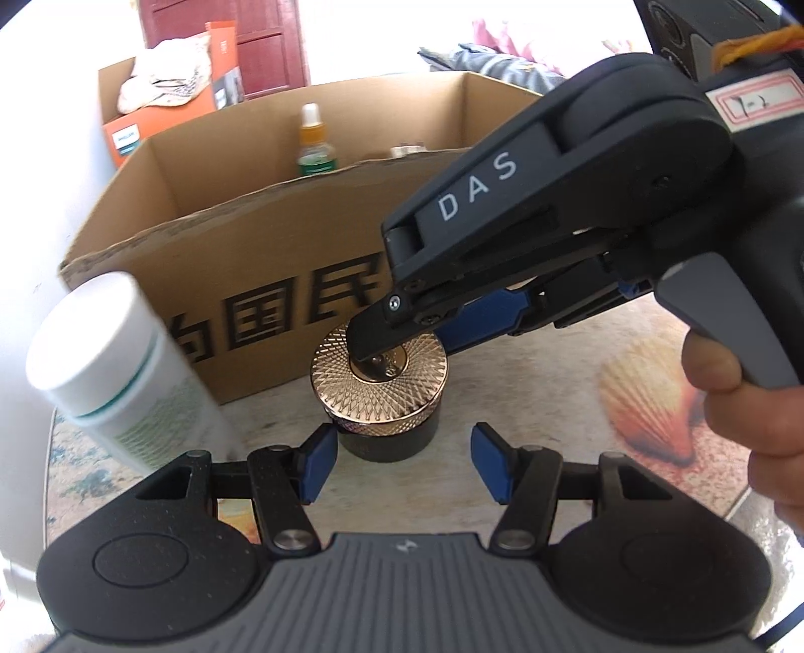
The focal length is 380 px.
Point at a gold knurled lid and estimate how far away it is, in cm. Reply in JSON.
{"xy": [364, 404], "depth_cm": 13.7}
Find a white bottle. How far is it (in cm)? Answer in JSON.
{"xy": [104, 359], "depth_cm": 8.2}
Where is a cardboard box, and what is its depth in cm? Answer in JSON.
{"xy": [252, 261], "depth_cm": 13.6}
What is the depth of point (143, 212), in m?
0.200
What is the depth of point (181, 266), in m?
0.122
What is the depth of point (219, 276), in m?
0.134
